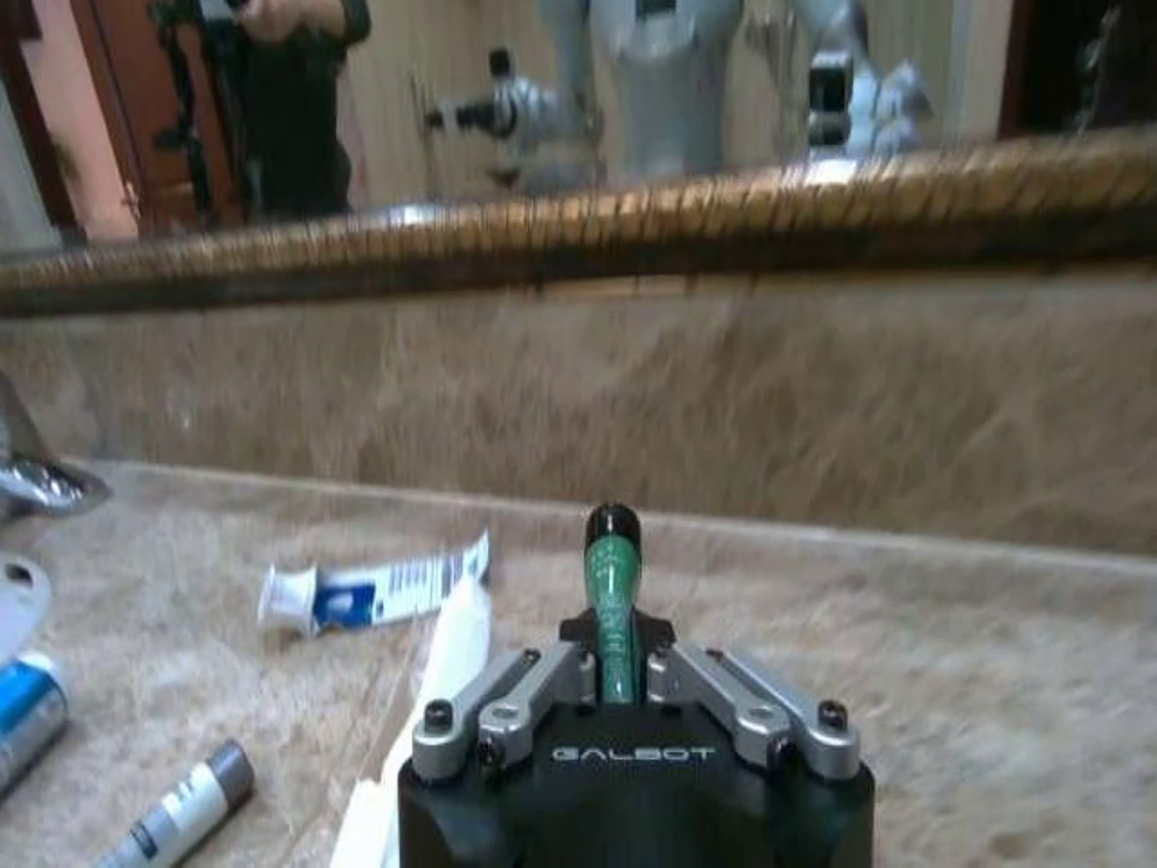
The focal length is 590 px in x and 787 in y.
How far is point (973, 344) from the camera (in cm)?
33.0
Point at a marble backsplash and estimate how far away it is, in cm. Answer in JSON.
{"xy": [922, 405], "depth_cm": 34.9}
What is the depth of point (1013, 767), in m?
0.252
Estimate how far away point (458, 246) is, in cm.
41.6
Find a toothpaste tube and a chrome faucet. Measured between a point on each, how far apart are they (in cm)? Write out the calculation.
Toothpaste tube: pixel (311, 601), depth ≈ 37.8 cm
Chrome faucet: pixel (38, 483), depth ≈ 57.3 cm
Offset across the image ≈ 36.0 cm
Depth offset = 57.3 - 37.8 = 19.5 cm
Straight-line distance = sqrt(offset across the image^2 + depth offset^2) = sqrt(36.0^2 + 19.5^2) = 40.9 cm
